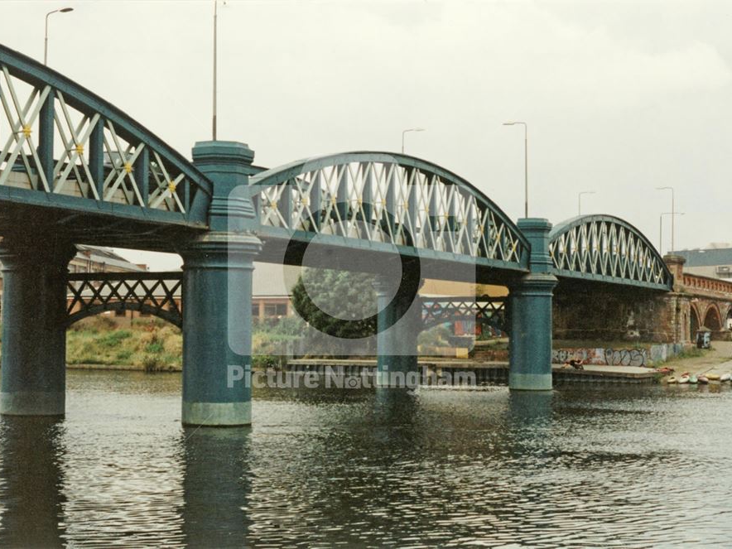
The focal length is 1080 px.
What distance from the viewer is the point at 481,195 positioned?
73358 mm

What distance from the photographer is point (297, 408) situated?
61.1m

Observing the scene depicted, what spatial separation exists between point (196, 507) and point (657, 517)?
11.5 meters

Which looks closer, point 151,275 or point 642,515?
point 642,515

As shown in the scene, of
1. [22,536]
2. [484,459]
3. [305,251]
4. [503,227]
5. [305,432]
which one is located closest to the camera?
[22,536]

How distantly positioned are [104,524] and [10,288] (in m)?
27.6

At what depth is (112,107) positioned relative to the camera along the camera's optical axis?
38.8m

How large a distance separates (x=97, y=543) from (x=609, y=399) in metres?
54.6

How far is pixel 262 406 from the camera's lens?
6271 cm

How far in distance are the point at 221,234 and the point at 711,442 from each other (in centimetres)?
2182

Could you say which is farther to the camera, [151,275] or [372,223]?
[372,223]

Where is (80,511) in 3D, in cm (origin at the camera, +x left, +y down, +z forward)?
(696, 578, 2630)

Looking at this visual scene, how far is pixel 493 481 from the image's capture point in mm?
32709

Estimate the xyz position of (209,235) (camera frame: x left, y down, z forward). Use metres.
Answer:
(6.36, -1.59, 43.95)

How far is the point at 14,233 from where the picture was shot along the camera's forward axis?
46.0 meters

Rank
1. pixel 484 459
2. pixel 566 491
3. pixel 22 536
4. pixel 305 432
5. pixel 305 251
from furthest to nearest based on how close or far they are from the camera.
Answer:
pixel 305 251 → pixel 305 432 → pixel 484 459 → pixel 566 491 → pixel 22 536

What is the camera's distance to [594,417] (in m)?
56.9

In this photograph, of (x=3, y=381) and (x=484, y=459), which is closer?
(x=484, y=459)

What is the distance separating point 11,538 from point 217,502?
6.40 m

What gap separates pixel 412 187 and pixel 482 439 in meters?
23.0

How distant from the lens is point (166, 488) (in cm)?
3001

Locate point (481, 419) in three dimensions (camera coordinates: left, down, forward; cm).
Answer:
(-587, 736, 5499)

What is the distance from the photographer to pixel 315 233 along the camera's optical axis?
5154 centimetres
